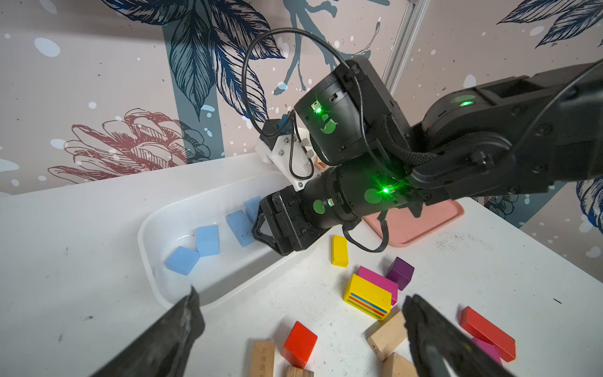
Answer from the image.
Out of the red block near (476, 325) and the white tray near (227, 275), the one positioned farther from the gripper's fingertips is the red block.
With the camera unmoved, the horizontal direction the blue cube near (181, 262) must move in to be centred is right.
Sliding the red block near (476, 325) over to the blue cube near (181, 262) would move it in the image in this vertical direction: up.
